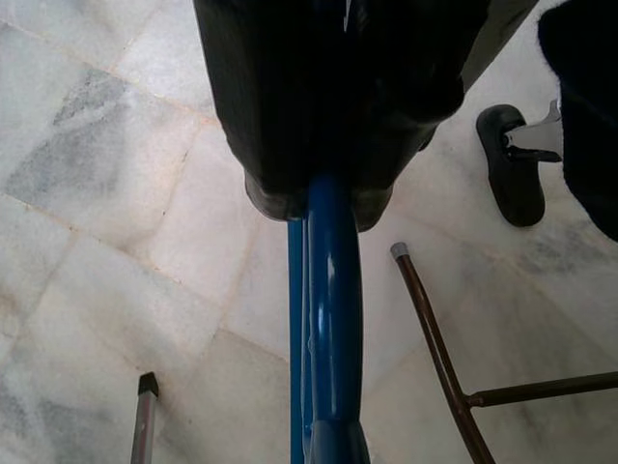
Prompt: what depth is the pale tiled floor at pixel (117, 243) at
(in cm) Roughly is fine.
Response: 60 cm.

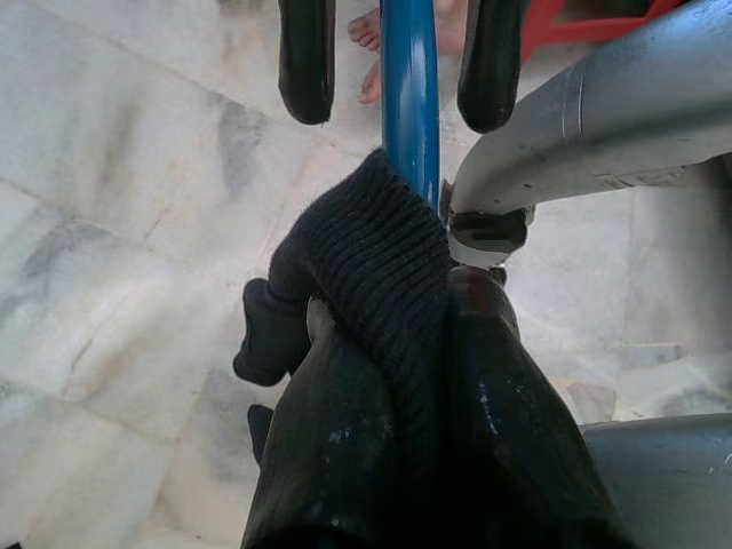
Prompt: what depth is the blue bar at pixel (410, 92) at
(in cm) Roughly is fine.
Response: 11 cm.

